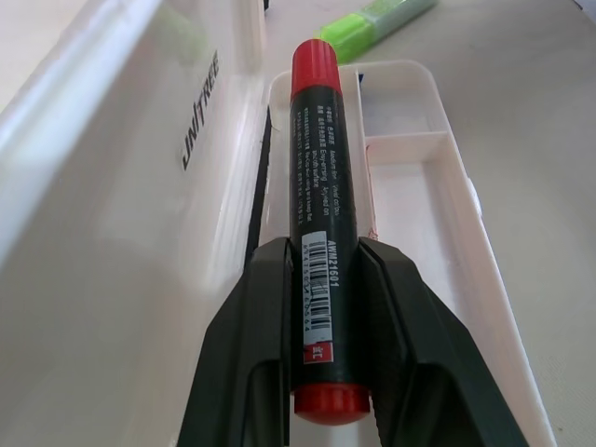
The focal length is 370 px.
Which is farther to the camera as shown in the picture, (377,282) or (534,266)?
(534,266)

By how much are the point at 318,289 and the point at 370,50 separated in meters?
0.213

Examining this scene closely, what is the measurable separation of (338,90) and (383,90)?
0.092 m

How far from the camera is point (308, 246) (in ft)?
0.285

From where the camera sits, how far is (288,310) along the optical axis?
0.067 metres

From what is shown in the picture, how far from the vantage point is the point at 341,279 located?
81 mm

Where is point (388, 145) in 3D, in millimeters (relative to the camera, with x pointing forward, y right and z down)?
(168, 41, -36)

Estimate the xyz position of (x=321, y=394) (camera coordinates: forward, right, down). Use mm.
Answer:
(70, 5, 33)

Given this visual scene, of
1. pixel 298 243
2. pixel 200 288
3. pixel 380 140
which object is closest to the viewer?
pixel 298 243

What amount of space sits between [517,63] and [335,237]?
20.4 cm

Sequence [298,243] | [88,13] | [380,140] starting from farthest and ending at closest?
[380,140] → [298,243] → [88,13]

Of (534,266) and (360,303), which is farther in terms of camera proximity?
(534,266)

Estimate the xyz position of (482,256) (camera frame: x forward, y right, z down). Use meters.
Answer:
(0.142, 0.072, 0.012)

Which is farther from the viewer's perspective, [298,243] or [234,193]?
[234,193]

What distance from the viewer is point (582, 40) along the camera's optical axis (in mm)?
224

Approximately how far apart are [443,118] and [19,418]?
187 mm

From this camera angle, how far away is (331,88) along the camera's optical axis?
123 millimetres

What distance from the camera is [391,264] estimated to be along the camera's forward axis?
75mm

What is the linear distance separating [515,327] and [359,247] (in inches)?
2.85

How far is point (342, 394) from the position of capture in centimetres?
7.0

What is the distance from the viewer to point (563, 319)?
0.124m

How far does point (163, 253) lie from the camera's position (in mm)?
92

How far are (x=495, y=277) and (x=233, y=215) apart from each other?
0.104m
